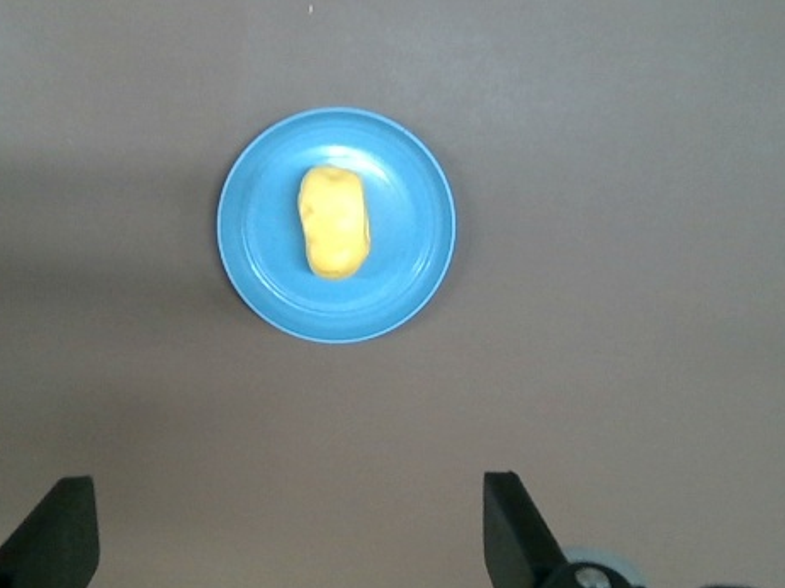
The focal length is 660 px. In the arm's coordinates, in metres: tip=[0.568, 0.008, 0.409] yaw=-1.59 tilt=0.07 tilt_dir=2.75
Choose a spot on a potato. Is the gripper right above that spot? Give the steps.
Potato: pixel (333, 221)
Where the gripper would land: (326, 240)
Error right in the picture ~ 0.007 m
Error up in the picture ~ 0.015 m
Picture right, in the arm's axes = (cos(yaw), sin(yaw)) = (cos(-1.59), sin(-1.59)) = (-0.019, -1.000)
Picture up, in the arm's axes = (-sin(yaw), cos(yaw)) = (1.000, -0.019)
Move = error right * picture right + error up * picture up = 0.007 * (-0.019, -1.000) + 0.015 * (1.000, -0.019) = (0.015, -0.007) m
Target = tip + move = (0.568, 0.008) + (0.015, -0.007) = (0.583, 0.001) m
Distance to move = sqrt(0.015**2 + (-0.007)**2) = 0.017 m
Lined up (within 0.02 m)? 0.017 < 0.02, so yes
